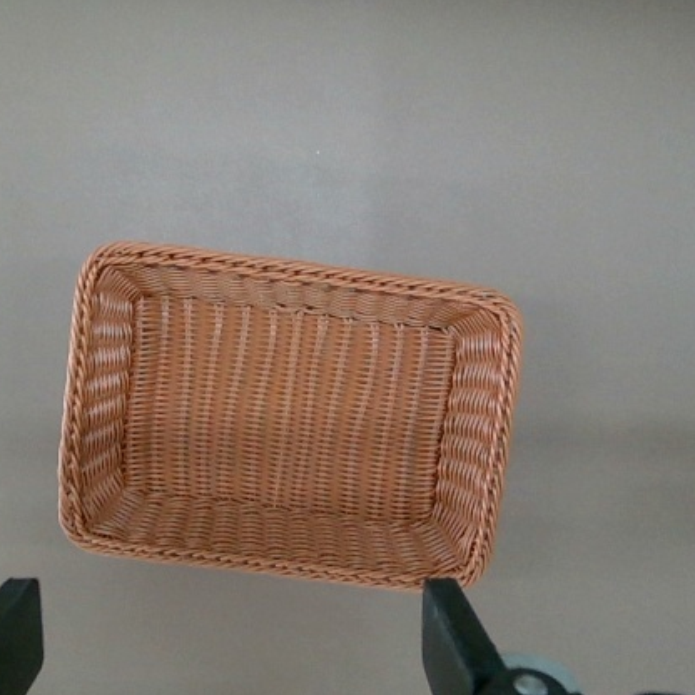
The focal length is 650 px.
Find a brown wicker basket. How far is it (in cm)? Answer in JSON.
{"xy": [281, 416], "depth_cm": 55.8}
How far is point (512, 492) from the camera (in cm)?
57.0
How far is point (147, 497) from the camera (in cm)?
56.1
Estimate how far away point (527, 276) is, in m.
0.556
